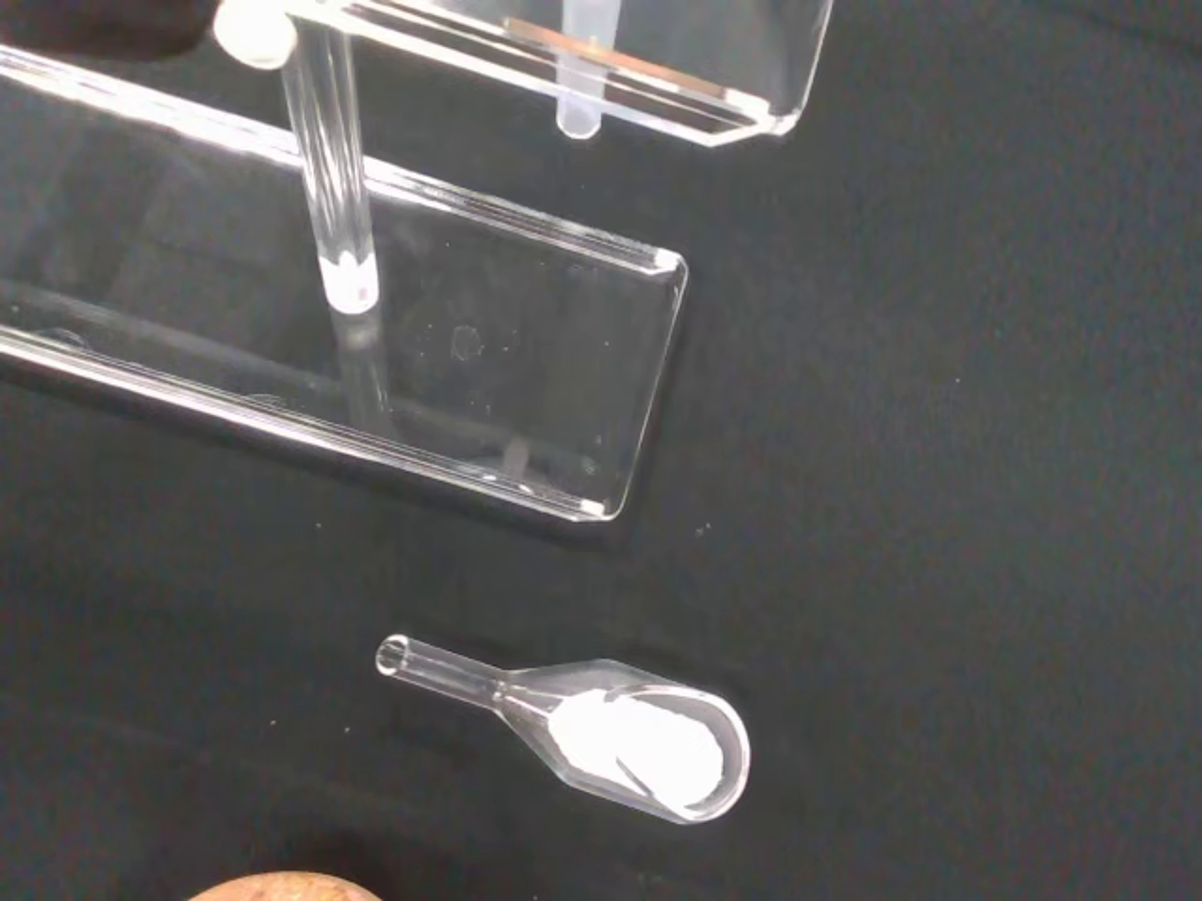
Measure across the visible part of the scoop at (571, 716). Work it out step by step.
Real span ≈ 10.9 cm
Edge pixels: (378, 650), (746, 776)
Span in the image = sqrt((746 - 378)^2 + (776 - 650)^2) = 389 px
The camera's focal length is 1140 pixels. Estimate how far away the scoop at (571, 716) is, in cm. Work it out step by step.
Distance from the camera = focal length * real span / span in the image = 1140 * 10.9 / 389 = 31.9 cm
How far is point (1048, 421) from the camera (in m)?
0.386
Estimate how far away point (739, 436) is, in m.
0.368
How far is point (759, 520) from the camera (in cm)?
35.9
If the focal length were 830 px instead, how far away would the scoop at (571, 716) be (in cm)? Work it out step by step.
Distance from the camera = focal length * real span / span in the image = 830 * 10.9 / 389 = 23.3 cm
